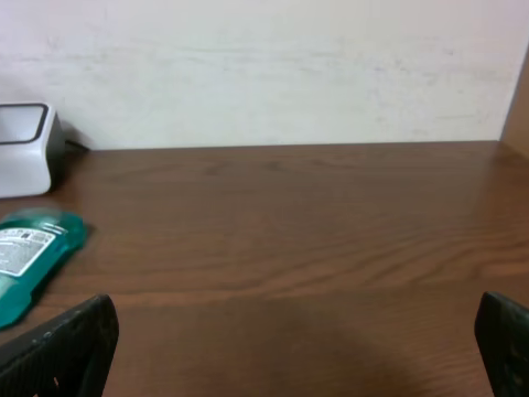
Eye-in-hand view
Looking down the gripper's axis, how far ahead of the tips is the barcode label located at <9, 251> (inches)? 7.2 in
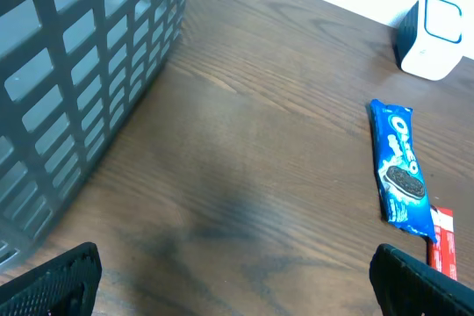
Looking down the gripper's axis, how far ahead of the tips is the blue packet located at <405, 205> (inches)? 7.7 in
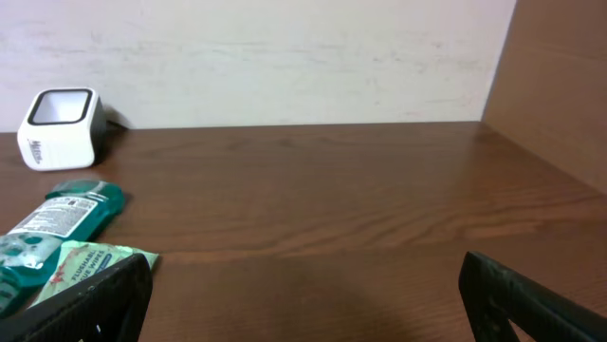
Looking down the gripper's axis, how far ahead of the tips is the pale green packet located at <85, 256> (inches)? 5.5 in
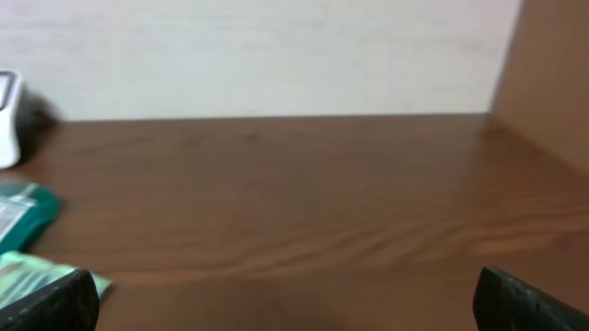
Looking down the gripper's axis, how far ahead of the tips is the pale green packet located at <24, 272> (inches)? 5.6 in
